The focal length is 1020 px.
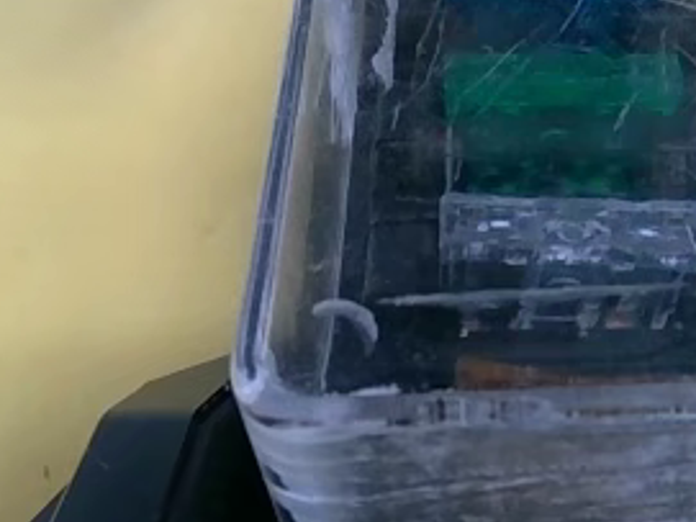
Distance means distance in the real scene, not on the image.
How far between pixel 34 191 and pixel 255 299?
8.6 cm

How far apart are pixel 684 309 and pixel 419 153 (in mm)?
23

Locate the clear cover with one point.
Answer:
(604, 73)

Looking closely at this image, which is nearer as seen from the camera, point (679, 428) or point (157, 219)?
point (679, 428)

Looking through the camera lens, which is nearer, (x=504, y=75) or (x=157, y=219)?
(x=504, y=75)

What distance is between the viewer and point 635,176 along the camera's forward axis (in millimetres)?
68

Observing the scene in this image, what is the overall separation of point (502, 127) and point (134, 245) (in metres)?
0.069

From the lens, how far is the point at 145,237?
131mm

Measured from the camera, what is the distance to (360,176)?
7.1 centimetres

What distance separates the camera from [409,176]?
0.071 metres

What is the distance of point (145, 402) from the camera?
0.076 meters

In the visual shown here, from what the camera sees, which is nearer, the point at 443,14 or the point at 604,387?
the point at 604,387

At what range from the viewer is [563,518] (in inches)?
2.40

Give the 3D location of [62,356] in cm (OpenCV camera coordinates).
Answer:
(-3.3, 1.1, 12.0)

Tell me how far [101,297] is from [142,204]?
16mm

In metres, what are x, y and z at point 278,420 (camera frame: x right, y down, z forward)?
(-0.004, 0.009, 0.057)

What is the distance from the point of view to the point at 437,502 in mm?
61

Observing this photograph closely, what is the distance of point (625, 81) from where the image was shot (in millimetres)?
76
